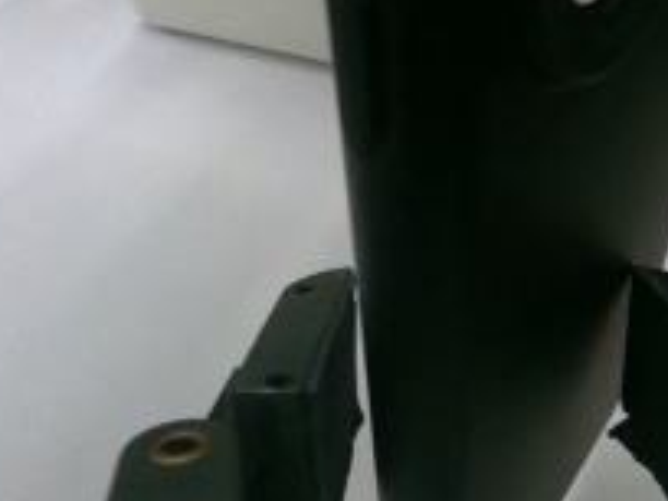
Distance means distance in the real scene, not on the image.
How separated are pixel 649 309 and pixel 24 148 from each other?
0.259 m

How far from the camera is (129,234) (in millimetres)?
250

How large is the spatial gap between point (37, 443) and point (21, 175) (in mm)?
118

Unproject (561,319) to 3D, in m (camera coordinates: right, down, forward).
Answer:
(0.027, 0.008, 0.083)

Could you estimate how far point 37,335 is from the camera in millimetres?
221

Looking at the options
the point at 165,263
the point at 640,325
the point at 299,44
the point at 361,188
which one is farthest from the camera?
the point at 299,44

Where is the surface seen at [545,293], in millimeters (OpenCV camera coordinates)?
(23, 5, 76)

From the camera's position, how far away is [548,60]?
0.196 ft

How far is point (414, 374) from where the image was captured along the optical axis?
0.069 m

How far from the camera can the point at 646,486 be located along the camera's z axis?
0.168 m

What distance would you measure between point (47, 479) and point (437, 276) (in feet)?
0.519

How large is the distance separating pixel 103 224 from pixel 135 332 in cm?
5.2

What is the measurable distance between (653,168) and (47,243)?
0.685 ft

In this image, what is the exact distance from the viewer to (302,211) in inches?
9.88

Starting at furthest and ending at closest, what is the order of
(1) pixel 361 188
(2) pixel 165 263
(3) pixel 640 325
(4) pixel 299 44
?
(4) pixel 299 44 > (2) pixel 165 263 > (3) pixel 640 325 > (1) pixel 361 188

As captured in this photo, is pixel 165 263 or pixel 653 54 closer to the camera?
pixel 653 54

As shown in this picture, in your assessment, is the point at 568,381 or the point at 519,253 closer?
the point at 519,253

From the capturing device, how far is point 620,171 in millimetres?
82

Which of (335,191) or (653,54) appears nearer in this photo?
(653,54)

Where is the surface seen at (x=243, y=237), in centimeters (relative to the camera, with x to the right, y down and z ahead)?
(-2.9, -0.4, 24.5)

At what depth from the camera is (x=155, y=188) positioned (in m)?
0.267

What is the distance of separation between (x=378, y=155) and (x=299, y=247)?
18.1 centimetres

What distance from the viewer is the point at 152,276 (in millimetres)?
235
